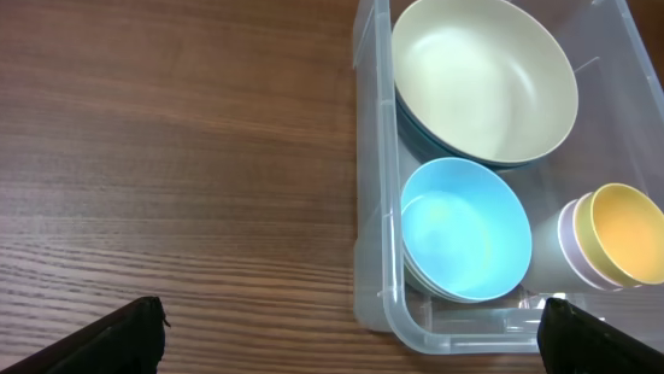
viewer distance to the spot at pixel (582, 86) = 405mm
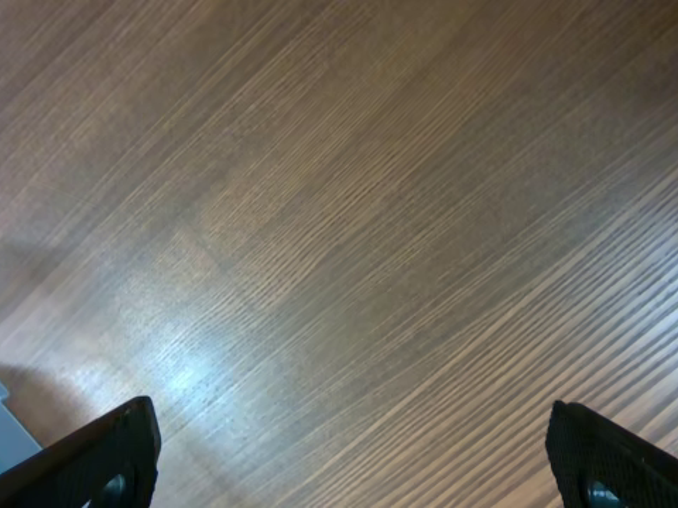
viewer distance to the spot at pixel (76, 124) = 382mm
